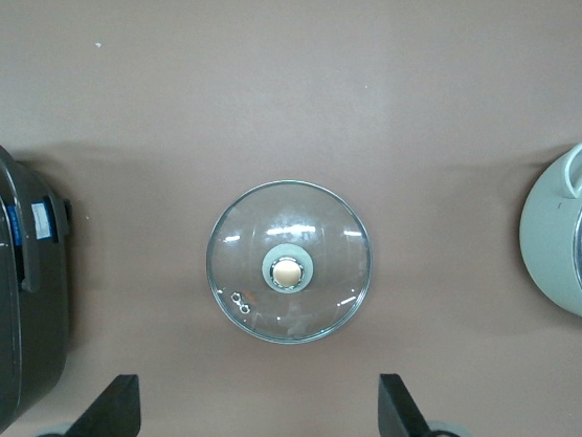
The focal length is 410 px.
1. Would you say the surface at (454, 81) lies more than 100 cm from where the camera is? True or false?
False
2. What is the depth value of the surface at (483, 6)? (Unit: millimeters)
558 mm
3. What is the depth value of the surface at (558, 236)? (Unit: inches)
19 in
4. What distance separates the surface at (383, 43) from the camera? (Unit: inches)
22 in
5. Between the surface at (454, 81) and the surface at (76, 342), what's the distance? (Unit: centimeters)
67 cm
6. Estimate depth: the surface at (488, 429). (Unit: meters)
0.60 m
